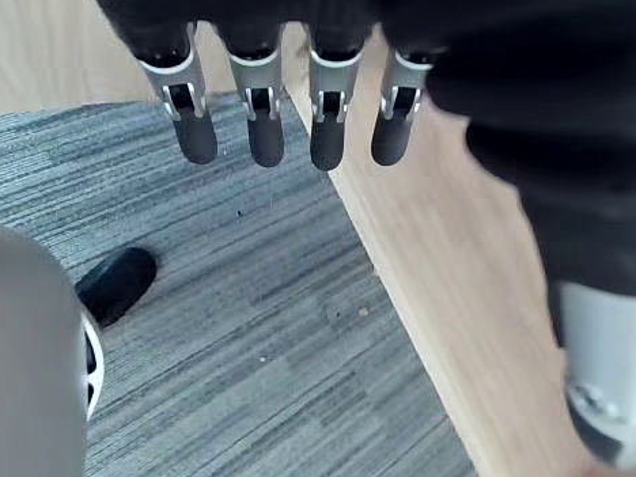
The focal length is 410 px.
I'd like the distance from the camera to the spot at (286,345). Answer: 62.0 centimetres
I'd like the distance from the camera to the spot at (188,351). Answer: 56.4 centimetres
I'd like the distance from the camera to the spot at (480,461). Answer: 70.1 centimetres
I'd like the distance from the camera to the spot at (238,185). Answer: 62.5 centimetres
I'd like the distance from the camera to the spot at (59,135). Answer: 53.8 centimetres
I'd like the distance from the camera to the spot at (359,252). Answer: 69.4 centimetres
